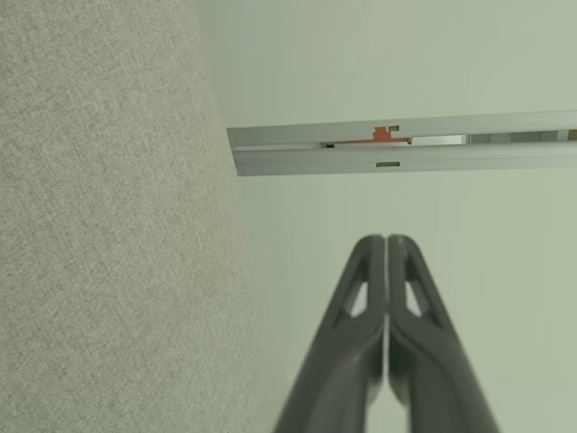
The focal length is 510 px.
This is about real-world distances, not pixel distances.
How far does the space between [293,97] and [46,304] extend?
558mm

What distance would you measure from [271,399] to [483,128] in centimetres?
46.2

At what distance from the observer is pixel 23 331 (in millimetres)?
203

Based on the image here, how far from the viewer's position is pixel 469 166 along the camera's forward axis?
72.0 cm

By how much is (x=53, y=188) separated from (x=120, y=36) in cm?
9.6

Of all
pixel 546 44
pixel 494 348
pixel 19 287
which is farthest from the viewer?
pixel 494 348

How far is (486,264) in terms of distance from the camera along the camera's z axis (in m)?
0.79

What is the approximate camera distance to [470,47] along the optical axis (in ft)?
2.10

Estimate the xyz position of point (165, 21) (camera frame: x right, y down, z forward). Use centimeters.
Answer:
(-7.4, -12.0, 32.5)

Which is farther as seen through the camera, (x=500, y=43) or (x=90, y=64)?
(x=500, y=43)

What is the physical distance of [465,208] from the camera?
0.75 metres

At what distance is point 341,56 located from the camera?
2.235ft

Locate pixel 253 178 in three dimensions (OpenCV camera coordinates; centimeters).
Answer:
(-5.0, -5.9, 79.2)

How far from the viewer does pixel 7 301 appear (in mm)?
197

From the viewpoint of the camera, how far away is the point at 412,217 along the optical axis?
775 millimetres

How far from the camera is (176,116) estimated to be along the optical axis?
332 mm

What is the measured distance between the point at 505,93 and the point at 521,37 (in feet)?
0.25

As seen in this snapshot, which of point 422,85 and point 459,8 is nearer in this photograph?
point 459,8

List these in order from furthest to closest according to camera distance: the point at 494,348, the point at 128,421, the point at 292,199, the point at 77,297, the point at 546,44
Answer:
the point at 494,348 > the point at 292,199 > the point at 546,44 > the point at 128,421 > the point at 77,297

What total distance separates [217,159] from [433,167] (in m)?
0.42

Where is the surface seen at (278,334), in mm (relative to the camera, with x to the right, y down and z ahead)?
(-16, 217, 941)

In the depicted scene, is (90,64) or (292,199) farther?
(292,199)

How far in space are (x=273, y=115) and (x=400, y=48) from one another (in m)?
0.20
